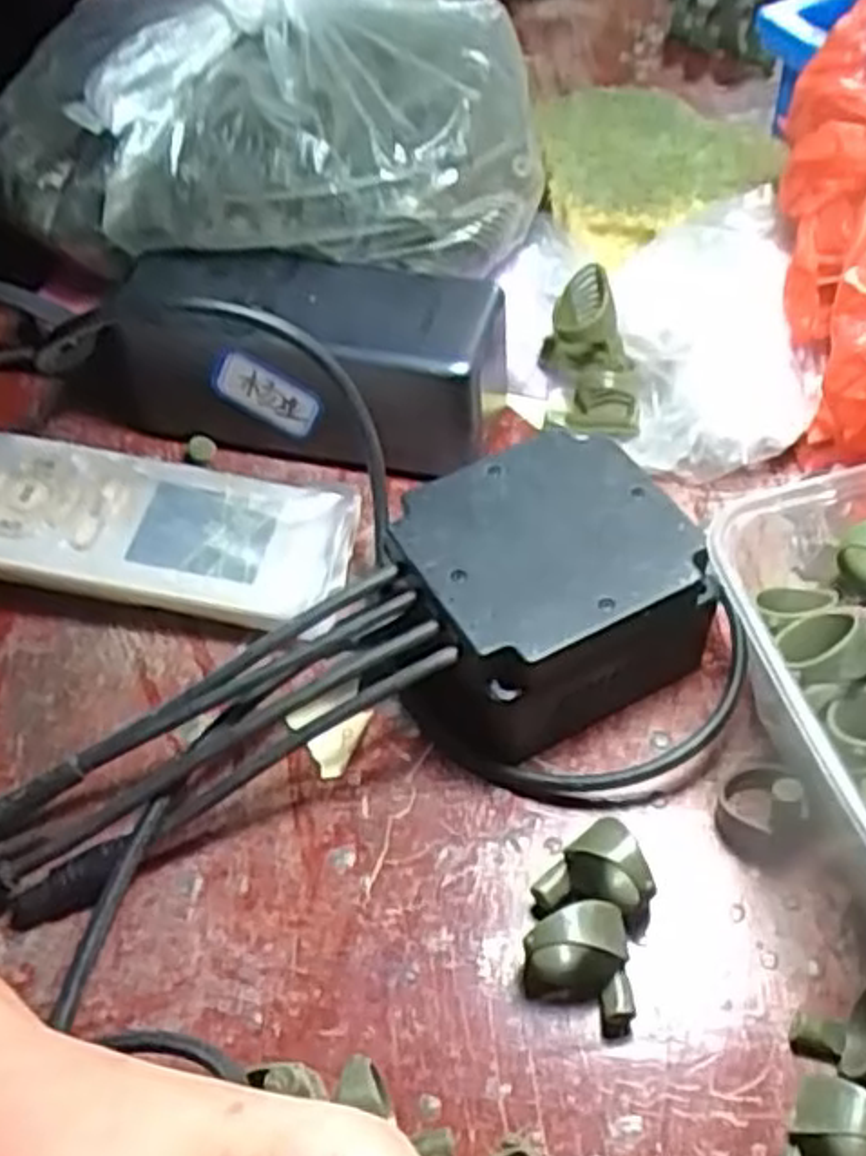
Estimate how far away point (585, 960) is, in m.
0.27
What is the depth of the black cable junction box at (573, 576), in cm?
32.8
